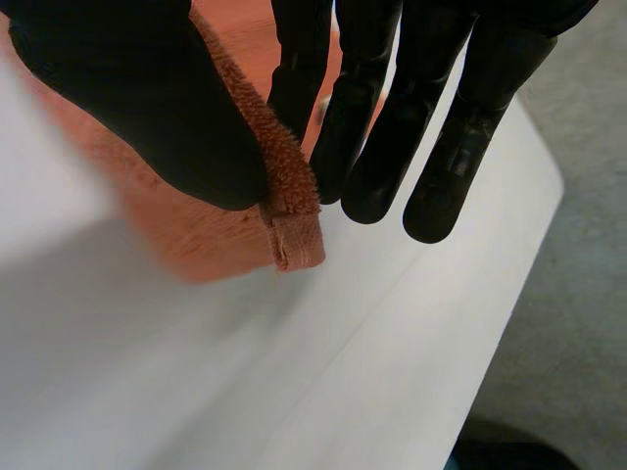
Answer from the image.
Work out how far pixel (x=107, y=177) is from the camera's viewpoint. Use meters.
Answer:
0.206
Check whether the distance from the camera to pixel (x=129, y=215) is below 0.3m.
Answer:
Yes.
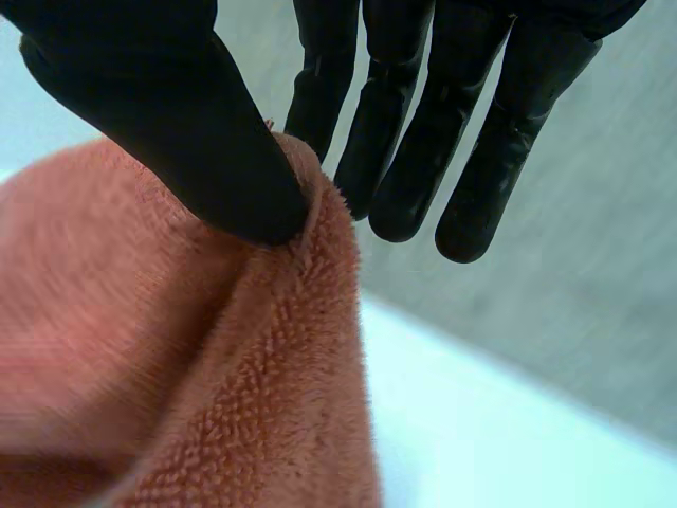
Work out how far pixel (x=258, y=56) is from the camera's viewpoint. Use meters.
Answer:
0.740
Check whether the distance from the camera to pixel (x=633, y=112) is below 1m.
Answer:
Yes.
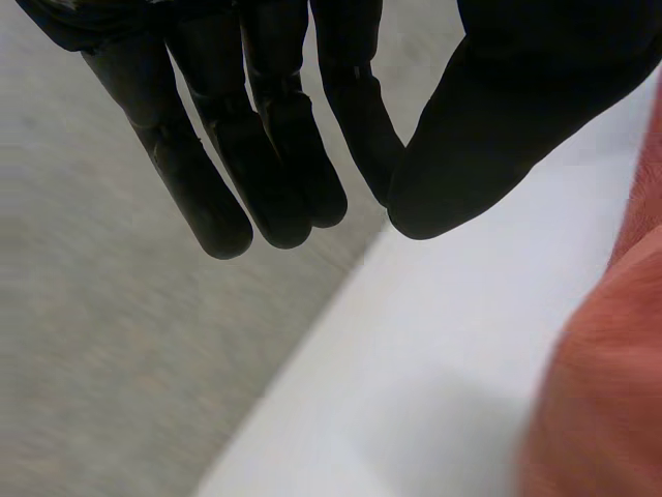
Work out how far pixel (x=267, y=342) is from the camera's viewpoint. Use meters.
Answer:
0.629
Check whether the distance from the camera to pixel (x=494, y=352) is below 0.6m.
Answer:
Yes.
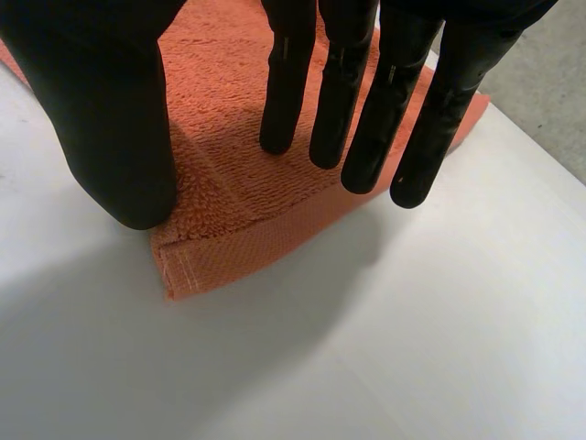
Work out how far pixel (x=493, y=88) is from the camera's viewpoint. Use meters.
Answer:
0.529
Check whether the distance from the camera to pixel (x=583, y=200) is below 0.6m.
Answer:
Yes.
